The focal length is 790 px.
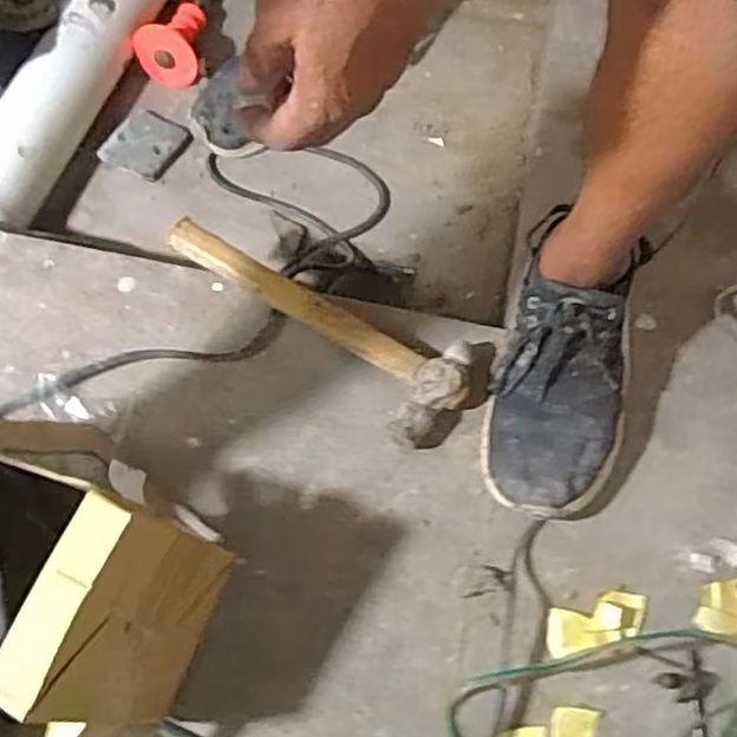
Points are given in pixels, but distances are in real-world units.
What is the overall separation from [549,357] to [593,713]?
280 millimetres

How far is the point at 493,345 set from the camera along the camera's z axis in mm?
728

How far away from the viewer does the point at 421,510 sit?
66.3 centimetres

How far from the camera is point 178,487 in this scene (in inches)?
25.86

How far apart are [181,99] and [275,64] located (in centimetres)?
59.3

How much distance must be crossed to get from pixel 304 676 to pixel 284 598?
0.203ft

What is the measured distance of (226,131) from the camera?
0.886 metres

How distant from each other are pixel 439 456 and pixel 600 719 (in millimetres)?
240

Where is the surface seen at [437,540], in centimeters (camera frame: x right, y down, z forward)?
(5.7, 14.3, 65.3)

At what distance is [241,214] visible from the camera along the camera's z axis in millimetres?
893

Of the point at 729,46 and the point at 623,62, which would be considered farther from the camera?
the point at 623,62

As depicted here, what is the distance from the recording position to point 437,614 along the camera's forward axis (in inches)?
24.83

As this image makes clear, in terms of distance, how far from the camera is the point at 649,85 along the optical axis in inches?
18.69

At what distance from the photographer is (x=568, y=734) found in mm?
601

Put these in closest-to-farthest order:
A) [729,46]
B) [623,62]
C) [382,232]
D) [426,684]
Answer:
[729,46]
[623,62]
[426,684]
[382,232]

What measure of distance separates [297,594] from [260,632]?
0.133 feet

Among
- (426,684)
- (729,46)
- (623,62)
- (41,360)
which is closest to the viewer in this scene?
(729,46)

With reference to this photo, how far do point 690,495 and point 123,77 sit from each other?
763 mm

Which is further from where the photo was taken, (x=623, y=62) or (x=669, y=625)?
(x=669, y=625)

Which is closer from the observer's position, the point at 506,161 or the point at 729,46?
the point at 729,46

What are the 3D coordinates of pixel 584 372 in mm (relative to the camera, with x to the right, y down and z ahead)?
(181, 3, 659)

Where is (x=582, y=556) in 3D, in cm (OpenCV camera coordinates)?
(17.8, 15.7, 65.4)

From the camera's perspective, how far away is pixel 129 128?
0.917m
